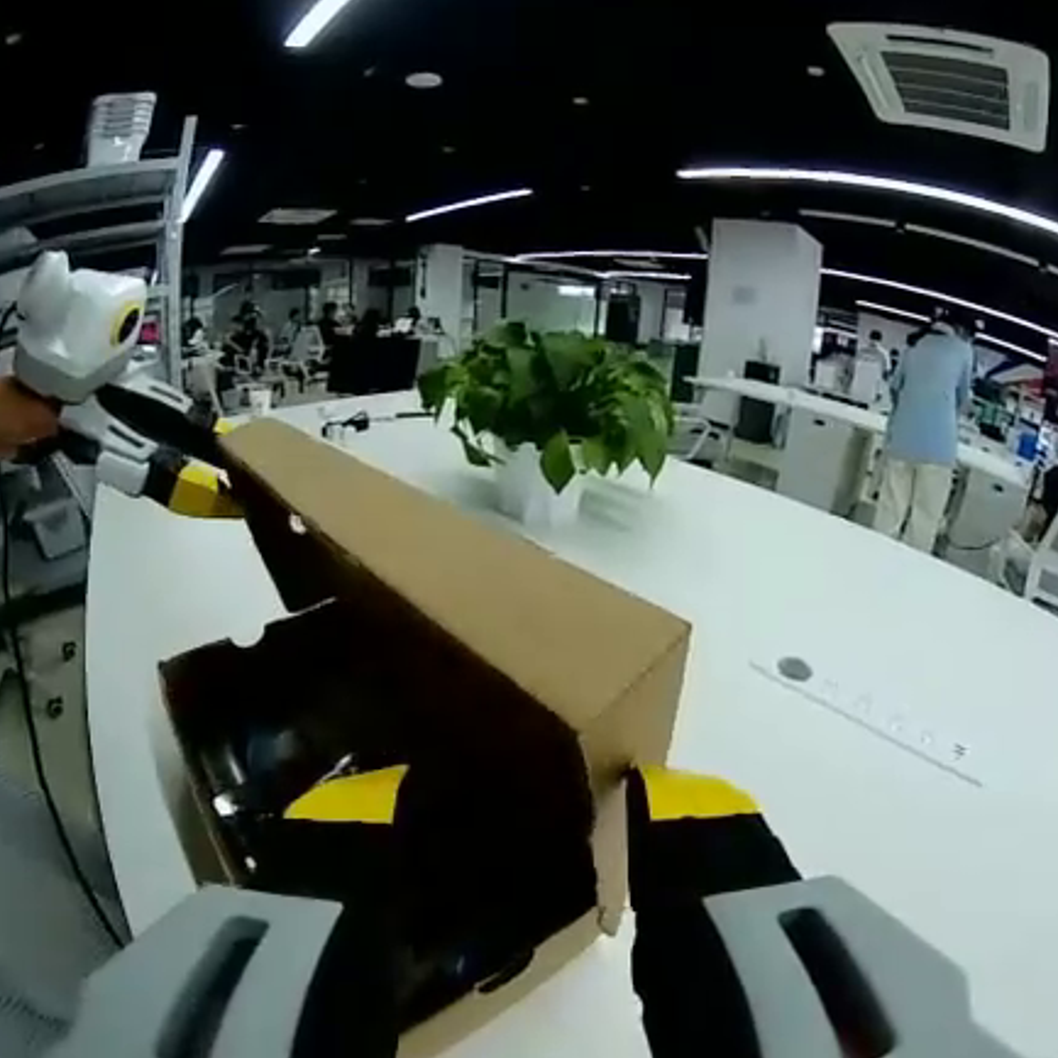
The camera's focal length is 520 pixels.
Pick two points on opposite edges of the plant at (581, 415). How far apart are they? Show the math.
True span ≈ 35.2 cm
Edge pixels: (428, 373), (668, 439)
Span in pixels = √((668 − 428)² + (439 − 373)²) = 249 px
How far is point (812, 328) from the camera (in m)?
4.611
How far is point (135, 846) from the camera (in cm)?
23.7
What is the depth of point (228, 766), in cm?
29.6
